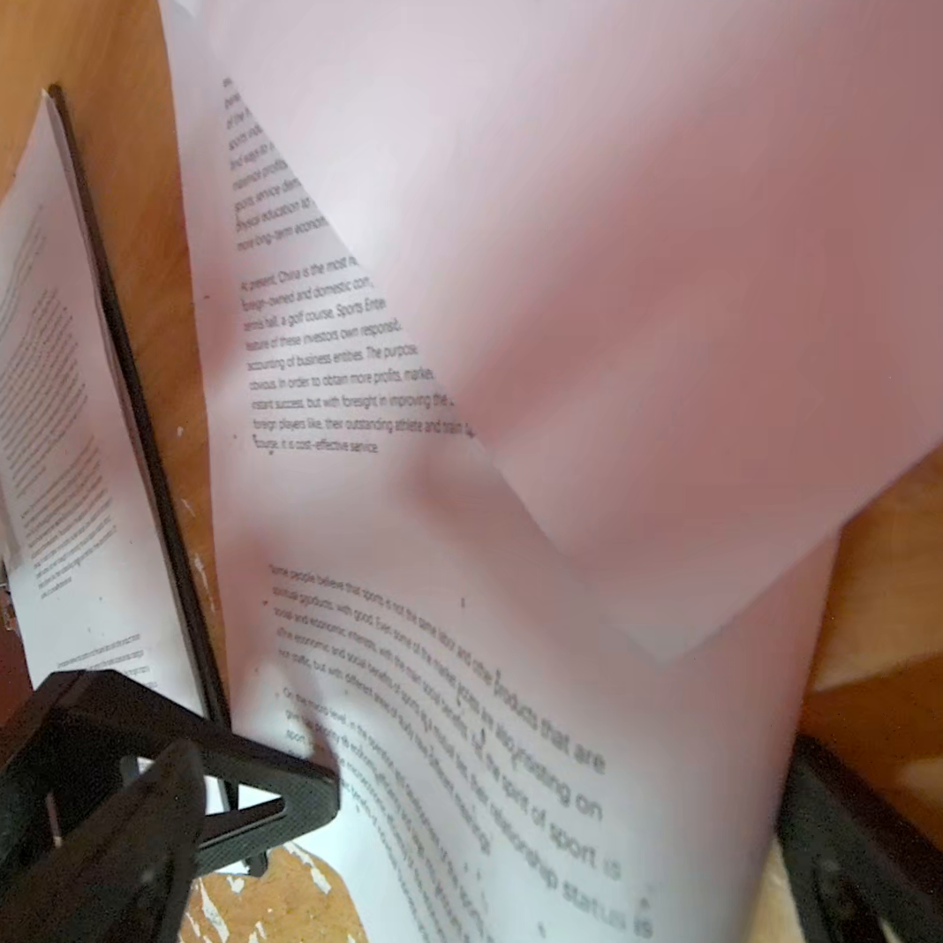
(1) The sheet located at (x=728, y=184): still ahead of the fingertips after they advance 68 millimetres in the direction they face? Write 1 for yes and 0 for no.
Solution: 0
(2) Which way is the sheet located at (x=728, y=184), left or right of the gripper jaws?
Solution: right
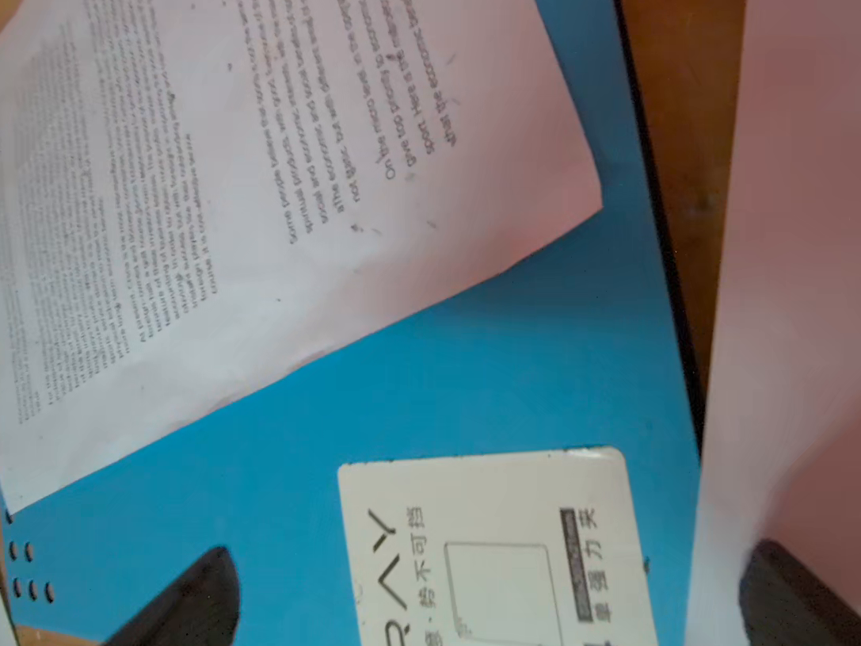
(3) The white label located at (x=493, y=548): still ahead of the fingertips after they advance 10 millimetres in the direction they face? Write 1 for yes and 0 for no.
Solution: 1
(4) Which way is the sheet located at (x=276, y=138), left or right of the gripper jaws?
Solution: left
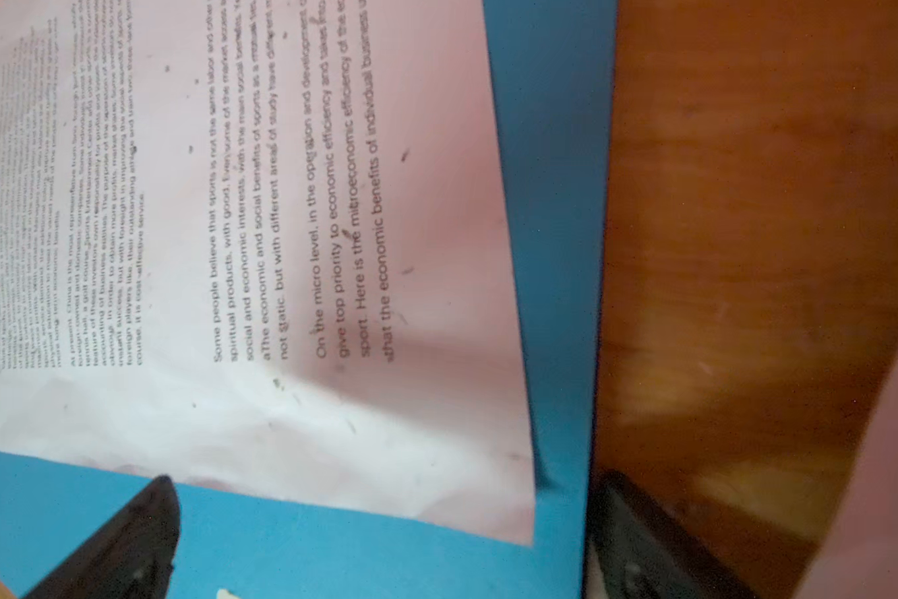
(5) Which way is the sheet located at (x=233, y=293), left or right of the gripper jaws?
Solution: left
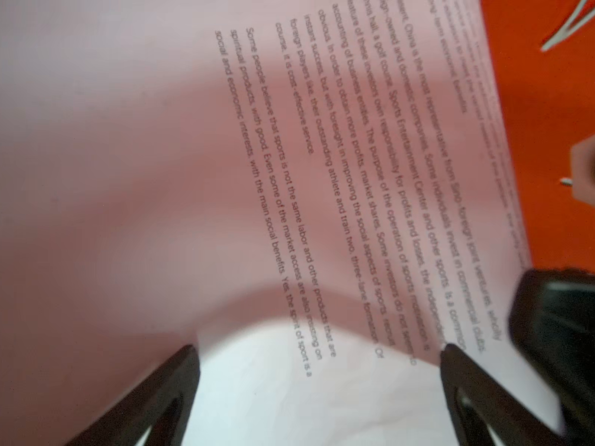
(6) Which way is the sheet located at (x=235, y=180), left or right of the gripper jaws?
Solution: left
